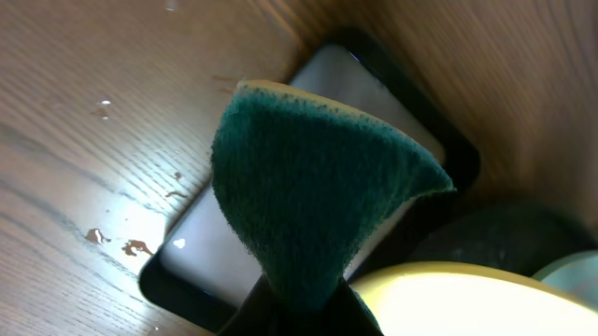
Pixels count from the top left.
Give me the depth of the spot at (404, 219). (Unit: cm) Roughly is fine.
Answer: 32 cm.
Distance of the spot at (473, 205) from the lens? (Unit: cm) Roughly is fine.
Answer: 33 cm.
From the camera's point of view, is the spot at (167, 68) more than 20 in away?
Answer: No.
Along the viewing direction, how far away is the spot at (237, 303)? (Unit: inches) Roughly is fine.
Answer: 12 in.
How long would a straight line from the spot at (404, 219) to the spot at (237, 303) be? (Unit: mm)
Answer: 190 mm.
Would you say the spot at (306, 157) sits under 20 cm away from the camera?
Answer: Yes.
